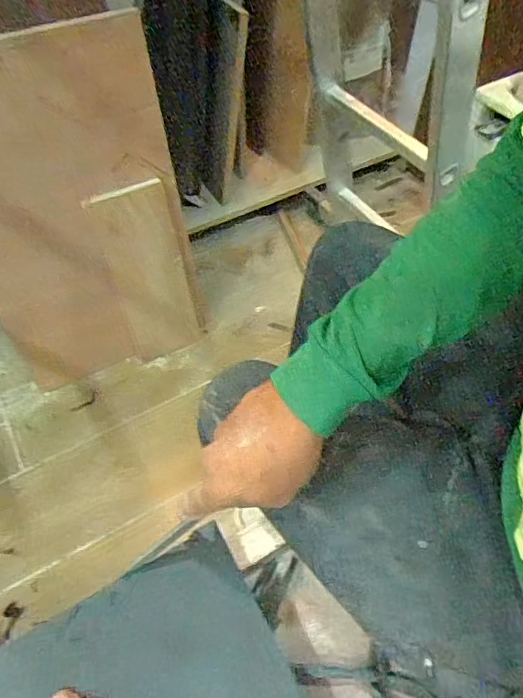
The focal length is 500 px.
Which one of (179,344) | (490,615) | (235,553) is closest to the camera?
(490,615)

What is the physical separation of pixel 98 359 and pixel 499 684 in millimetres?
958

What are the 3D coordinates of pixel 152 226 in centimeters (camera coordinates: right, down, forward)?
(-21.6, -24.3, 98.4)

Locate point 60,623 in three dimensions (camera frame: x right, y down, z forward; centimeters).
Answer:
(-18.2, 24.8, 44.8)

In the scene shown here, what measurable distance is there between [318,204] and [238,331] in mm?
485

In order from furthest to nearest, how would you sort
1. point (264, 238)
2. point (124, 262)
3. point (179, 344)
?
1. point (264, 238)
2. point (179, 344)
3. point (124, 262)

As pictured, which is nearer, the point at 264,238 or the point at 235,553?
the point at 235,553

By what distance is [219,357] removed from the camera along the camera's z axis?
115.7 centimetres

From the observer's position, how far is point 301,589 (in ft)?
1.708

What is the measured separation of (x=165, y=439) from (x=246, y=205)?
2.280 feet

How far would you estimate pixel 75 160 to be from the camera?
88.1cm

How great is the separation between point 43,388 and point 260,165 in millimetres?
811

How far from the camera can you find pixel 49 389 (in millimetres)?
1111

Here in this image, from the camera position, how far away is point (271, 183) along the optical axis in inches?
54.48

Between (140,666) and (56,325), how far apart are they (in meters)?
0.741

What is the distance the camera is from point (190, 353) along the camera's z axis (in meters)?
1.158

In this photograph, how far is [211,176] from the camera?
1.294 metres

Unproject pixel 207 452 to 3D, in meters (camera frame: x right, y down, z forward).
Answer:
(-0.043, 0.082, 0.395)

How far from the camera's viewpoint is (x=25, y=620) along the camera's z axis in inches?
33.27

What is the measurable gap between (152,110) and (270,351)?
1.871 feet

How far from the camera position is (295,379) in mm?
353

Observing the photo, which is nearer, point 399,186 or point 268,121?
point 268,121

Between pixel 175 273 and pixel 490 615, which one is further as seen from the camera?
pixel 175 273
